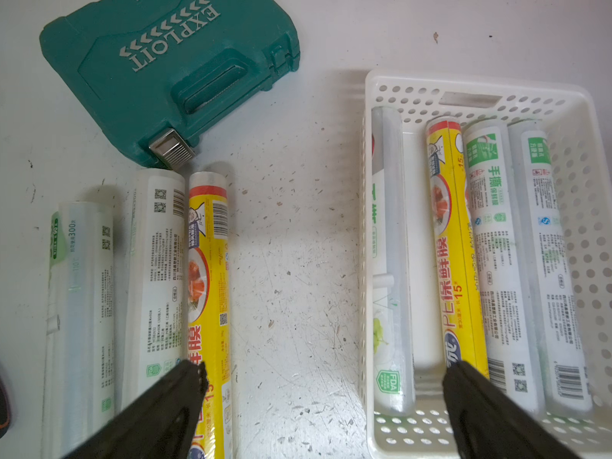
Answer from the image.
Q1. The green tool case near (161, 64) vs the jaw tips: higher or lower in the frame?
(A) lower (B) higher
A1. B

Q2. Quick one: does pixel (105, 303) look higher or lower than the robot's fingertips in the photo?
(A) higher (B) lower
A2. A

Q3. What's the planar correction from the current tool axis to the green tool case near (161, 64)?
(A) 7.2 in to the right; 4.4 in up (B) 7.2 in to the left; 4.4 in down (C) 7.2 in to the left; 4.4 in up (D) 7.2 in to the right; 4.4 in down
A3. C

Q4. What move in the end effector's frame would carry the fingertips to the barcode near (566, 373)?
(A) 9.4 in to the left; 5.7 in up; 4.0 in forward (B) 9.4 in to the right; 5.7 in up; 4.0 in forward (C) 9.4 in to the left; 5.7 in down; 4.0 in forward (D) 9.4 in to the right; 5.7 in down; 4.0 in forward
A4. D

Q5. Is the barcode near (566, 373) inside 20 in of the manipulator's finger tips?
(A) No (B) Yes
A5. B

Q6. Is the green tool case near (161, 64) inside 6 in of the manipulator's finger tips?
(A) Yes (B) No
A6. B

